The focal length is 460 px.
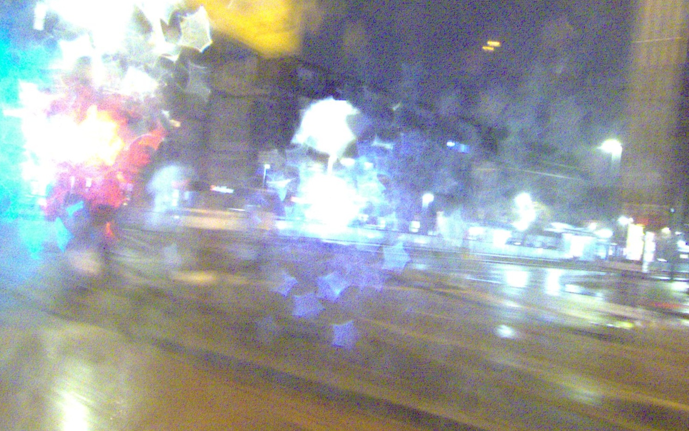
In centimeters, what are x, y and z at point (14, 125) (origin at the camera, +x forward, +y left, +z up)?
(3381, 2422, 635)

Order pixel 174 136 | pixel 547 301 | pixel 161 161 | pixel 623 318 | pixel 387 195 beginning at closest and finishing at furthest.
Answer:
1. pixel 623 318
2. pixel 547 301
3. pixel 174 136
4. pixel 161 161
5. pixel 387 195

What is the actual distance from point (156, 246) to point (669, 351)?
1289 cm

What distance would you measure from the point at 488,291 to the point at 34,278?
447 inches

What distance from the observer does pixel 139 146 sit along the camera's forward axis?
40437 millimetres

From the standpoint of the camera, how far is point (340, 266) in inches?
184

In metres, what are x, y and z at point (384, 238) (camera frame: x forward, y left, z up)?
(26.95, -2.31, -1.31)

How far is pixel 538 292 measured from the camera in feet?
50.9

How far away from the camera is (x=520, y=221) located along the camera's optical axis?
71282 millimetres

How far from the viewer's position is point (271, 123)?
145 ft

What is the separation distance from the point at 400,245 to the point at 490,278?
9.97 metres

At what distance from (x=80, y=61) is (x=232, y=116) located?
3.13 metres

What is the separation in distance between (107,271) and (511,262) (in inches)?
1232

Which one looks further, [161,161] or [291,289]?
[161,161]

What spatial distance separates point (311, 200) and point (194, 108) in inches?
637

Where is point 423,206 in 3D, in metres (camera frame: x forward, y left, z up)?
(62.79, -10.67, 1.18)

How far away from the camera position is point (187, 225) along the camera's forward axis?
5321mm

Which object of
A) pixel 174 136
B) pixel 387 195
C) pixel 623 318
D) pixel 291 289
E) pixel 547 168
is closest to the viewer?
pixel 291 289

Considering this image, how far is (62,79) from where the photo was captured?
671cm

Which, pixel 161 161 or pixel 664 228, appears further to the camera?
pixel 161 161

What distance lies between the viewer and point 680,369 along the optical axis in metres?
5.87

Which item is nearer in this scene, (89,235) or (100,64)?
(89,235)

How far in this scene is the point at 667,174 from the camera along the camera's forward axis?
4497cm
